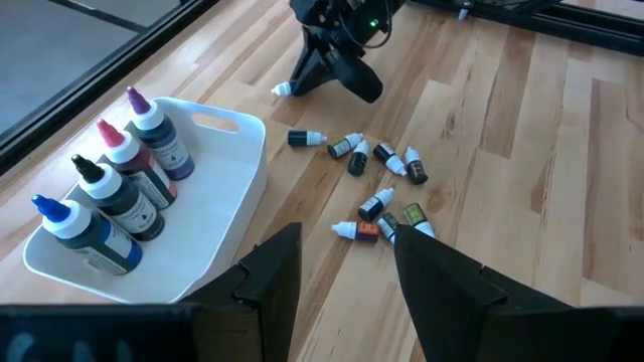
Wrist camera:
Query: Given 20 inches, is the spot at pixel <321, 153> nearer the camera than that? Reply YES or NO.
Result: YES.
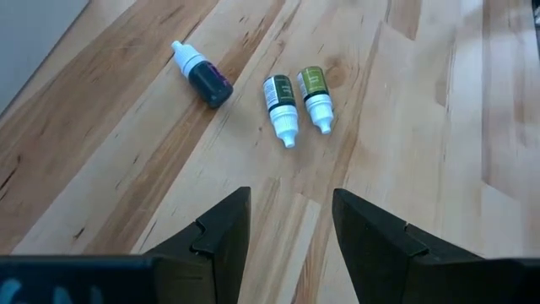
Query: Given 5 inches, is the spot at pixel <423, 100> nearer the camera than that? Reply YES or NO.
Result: NO.
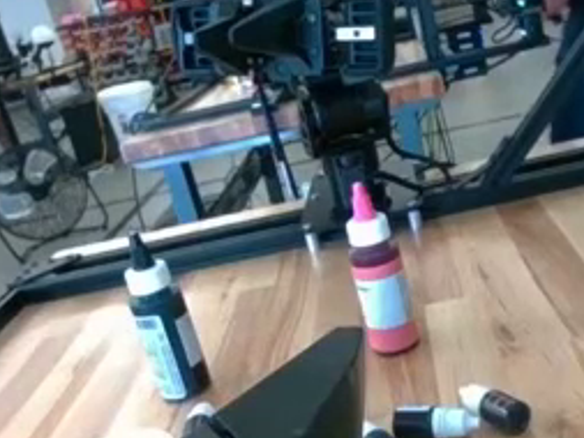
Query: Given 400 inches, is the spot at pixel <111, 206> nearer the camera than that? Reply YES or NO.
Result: YES.
